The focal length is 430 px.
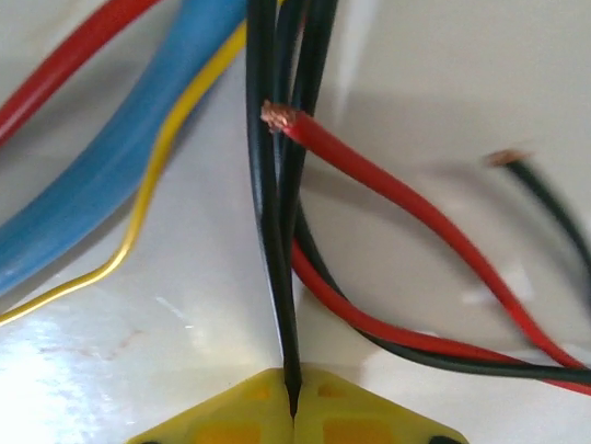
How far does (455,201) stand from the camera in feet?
0.249

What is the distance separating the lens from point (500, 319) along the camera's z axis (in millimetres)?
92

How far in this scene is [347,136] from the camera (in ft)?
0.222

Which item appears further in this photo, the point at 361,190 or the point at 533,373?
the point at 533,373

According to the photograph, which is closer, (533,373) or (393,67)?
(393,67)

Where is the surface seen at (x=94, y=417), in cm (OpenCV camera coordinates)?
(-4.6, 4.4, 9.5)

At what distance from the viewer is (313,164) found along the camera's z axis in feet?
0.223

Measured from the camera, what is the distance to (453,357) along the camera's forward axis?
94 mm

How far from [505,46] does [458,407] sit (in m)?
0.084

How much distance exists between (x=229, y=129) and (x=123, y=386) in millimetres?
63

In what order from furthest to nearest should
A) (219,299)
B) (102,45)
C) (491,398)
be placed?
(491,398)
(219,299)
(102,45)

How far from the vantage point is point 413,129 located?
69 mm

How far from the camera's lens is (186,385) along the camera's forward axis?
93mm

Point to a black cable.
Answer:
[268,190]

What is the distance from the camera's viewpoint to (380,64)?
62 mm

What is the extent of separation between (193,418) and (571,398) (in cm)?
9.7

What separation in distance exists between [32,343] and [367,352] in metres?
0.068

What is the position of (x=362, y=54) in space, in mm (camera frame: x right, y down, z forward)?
(9, -23, 61)
